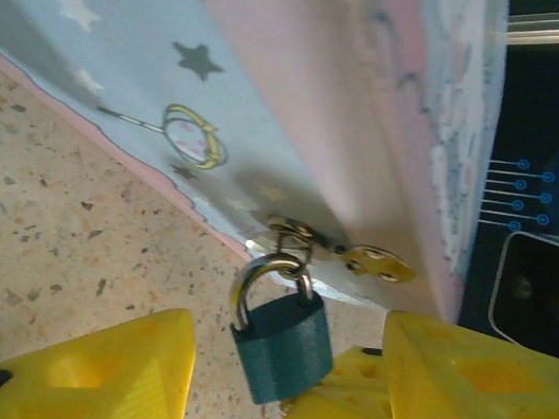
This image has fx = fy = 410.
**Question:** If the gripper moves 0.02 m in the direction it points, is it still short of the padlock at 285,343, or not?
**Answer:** no

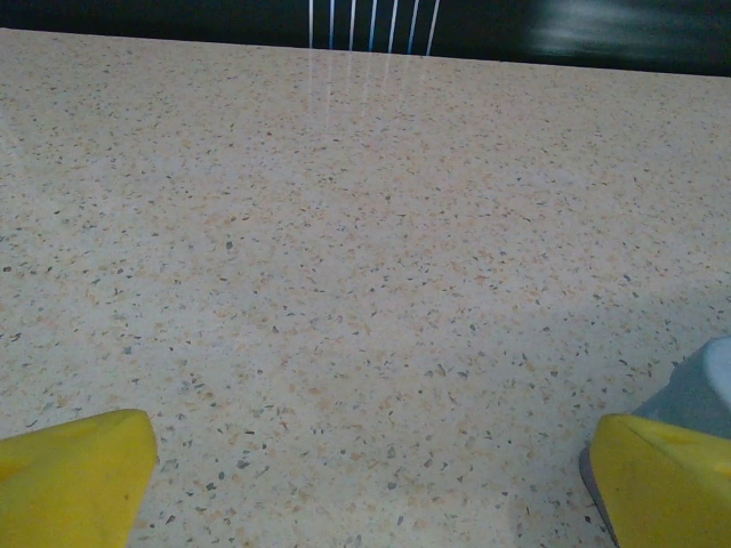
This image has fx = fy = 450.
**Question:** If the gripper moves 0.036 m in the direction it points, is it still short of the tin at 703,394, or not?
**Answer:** no

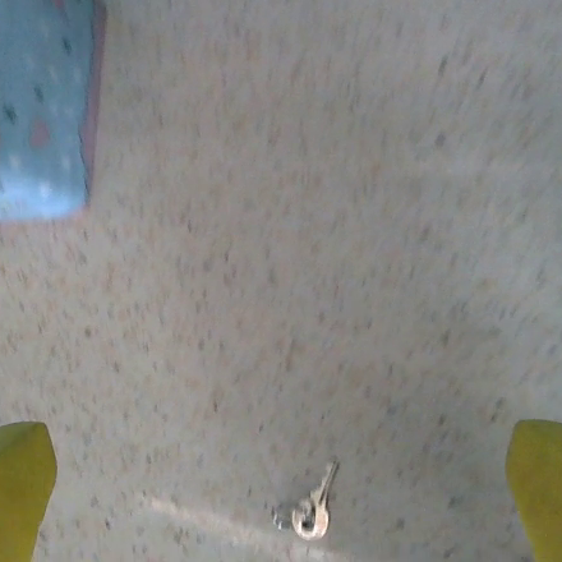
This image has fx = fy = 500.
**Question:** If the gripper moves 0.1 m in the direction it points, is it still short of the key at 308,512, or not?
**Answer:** no

